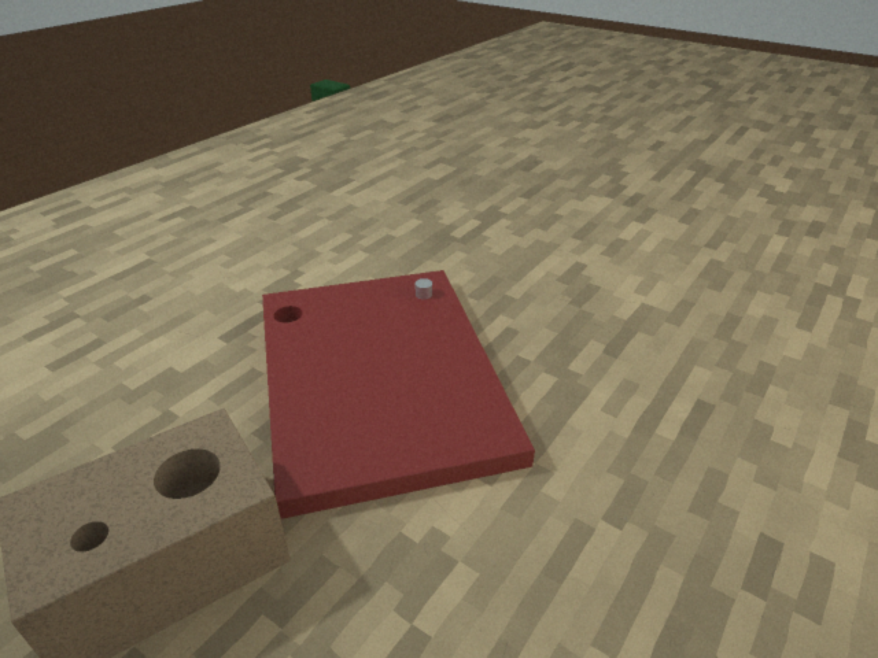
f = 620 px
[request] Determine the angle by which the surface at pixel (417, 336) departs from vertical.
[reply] 90°
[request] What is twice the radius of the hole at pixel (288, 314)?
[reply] 0.02 m
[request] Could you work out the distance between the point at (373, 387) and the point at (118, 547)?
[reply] 0.18 m
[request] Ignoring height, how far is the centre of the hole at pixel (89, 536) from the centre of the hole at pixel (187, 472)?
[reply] 0.05 m
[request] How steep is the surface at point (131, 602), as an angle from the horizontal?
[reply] 90°
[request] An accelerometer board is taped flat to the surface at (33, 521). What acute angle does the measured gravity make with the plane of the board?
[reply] 90°
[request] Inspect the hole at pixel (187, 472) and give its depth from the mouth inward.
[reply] 0.03 m
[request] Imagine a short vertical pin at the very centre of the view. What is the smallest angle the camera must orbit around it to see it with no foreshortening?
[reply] 37°
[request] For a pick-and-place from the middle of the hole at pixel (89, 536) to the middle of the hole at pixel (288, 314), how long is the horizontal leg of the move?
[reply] 0.23 m
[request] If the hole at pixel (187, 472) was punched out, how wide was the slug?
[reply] 0.03 m
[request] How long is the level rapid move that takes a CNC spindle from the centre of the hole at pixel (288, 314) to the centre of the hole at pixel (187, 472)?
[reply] 0.19 m
